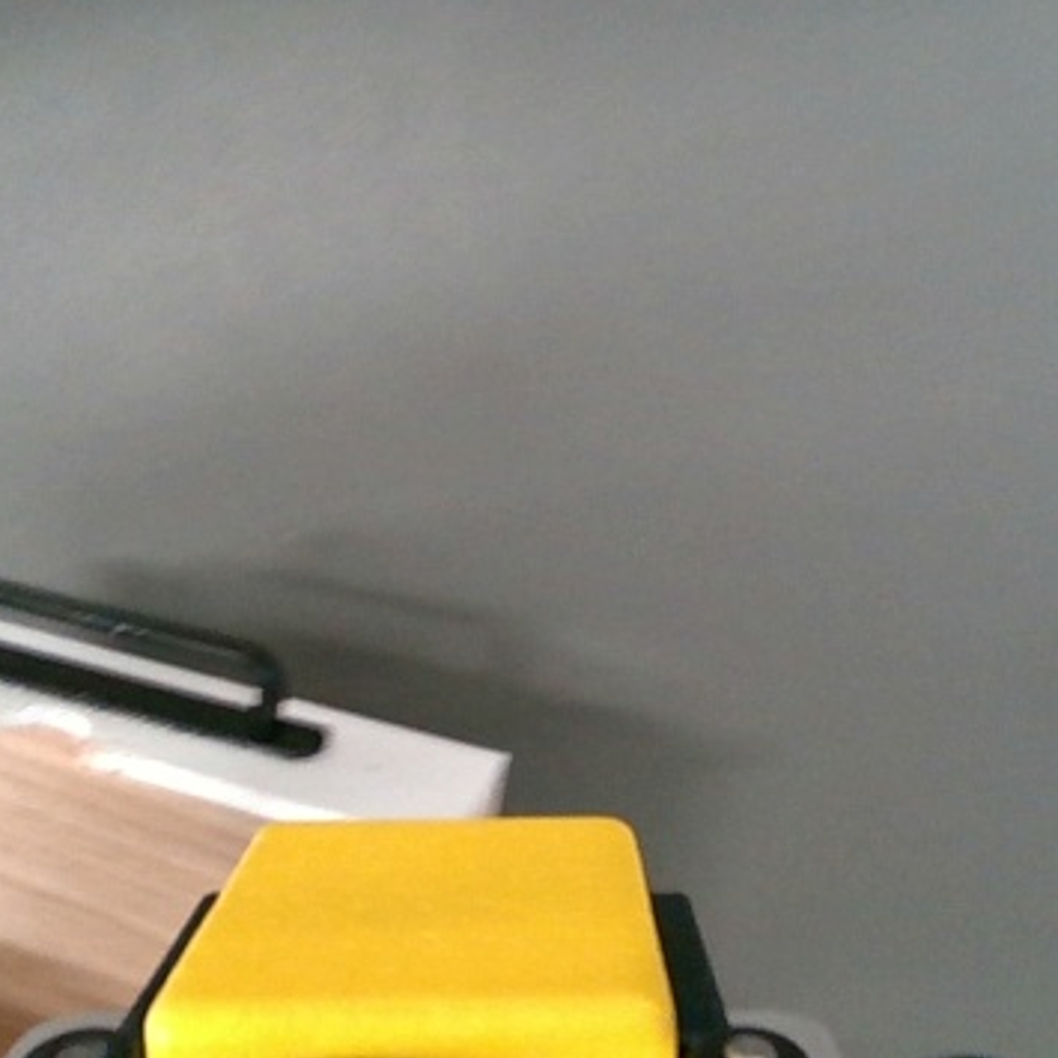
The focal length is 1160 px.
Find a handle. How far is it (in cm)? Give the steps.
Position in the image: (114, 630)
Opposite edges: (85, 700), (110, 605)
Span in pixels = √((110 - 85)² + (700 - 605)²) = 98 px
True span ≈ 3.8 cm
Depth = focal length · true span / span in pixels = 1160 · 3.8 / 98 = 45.0 cm
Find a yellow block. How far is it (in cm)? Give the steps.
Position in the image: (412, 1050)
Opposite edges: (147, 1046), (675, 1046)
Span in pixels = 675 - 147 = 528 px
True span ≈ 4.8 cm
Depth = focal length · true span / span in pixels = 1160 · 4.8 / 528 = 10.5 cm
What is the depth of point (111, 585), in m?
0.591
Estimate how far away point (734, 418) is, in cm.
50.2
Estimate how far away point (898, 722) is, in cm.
52.2
